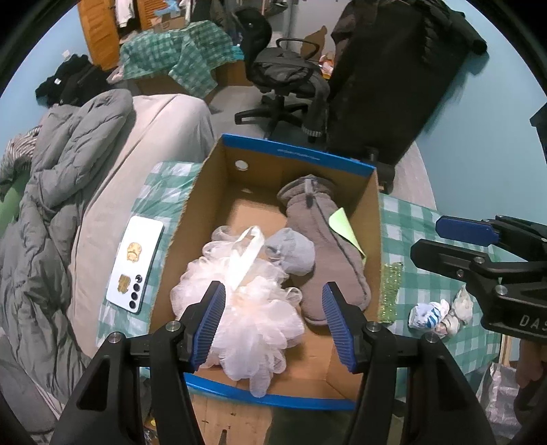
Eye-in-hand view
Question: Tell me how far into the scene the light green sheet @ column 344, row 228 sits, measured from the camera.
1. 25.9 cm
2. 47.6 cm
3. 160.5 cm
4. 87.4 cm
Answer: 1

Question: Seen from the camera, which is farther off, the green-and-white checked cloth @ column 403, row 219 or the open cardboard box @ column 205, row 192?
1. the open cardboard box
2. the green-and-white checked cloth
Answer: 2

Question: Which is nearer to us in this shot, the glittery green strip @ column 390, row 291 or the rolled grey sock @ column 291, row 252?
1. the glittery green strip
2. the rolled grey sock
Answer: 2

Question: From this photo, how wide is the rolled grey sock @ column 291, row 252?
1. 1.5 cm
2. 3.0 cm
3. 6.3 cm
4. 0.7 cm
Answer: 3

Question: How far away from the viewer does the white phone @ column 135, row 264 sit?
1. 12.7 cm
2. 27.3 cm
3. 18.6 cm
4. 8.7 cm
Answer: 2

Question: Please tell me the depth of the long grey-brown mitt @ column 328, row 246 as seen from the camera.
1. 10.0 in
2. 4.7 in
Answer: 1

